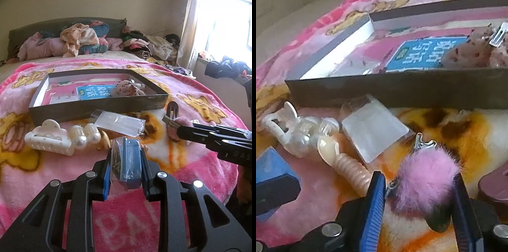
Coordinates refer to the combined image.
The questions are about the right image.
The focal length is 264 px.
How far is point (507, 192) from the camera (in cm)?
13.7
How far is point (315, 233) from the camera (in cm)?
7.5
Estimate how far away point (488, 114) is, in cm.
20.7
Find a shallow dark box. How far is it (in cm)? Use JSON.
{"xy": [420, 93], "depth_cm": 22.9}
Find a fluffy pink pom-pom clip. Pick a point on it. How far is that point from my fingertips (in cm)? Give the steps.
Where the fingertips would meet: pixel (419, 187), depth ~ 12.9 cm
Fluffy pink pom-pom clip: pixel (426, 185), depth ~ 10.8 cm
Forward = object depth - fingertip depth = 10.8 - 12.9 = -2.1 cm
Right of the fingertips ~ 0.3 cm
Down from the fingertips ~ -0.7 cm
Straight-line distance = sqrt(forward**2 + right**2 + down**2) = sqrt((-2.1)**2 + 0.3**2 + (-0.7)**2) = 2.2 cm
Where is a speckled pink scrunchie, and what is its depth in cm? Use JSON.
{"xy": [505, 48], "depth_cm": 24.3}
